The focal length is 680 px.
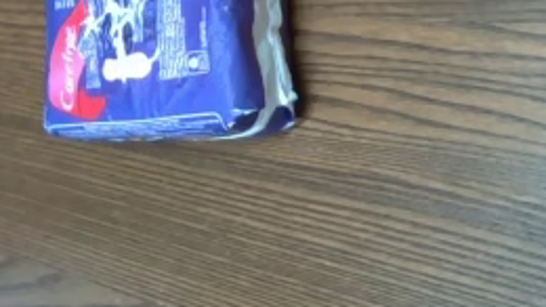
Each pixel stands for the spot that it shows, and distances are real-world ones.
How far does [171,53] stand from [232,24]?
0.032 m

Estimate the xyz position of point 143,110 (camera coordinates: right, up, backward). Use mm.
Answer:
(-57, 20, -316)

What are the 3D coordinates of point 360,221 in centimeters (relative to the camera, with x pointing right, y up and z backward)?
(4.1, -3.2, -31.7)

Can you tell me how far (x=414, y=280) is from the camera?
0.301 m

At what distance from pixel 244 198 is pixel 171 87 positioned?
0.078 metres

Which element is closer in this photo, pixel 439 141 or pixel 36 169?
pixel 439 141

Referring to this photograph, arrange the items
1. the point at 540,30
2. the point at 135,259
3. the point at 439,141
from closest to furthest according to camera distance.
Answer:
the point at 540,30 → the point at 439,141 → the point at 135,259

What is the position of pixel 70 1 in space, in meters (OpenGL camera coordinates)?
(-0.098, 0.075, -0.346)

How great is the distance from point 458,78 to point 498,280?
8.8 centimetres

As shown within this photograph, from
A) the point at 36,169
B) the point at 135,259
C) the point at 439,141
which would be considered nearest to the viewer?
the point at 439,141

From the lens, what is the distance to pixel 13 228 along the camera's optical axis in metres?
0.464

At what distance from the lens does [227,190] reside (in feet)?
1.190

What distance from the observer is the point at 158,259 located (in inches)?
15.37

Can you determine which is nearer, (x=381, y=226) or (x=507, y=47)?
(x=507, y=47)

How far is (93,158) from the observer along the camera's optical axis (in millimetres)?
421

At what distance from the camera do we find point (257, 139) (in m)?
0.352

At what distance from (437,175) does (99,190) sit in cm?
21.3

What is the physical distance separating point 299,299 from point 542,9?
0.580 ft

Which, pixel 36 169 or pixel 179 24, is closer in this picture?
pixel 179 24

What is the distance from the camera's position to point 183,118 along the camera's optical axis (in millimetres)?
305

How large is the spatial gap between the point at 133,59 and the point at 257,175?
0.084 metres

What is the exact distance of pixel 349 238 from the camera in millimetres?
321

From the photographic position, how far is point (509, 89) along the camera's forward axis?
0.904ft
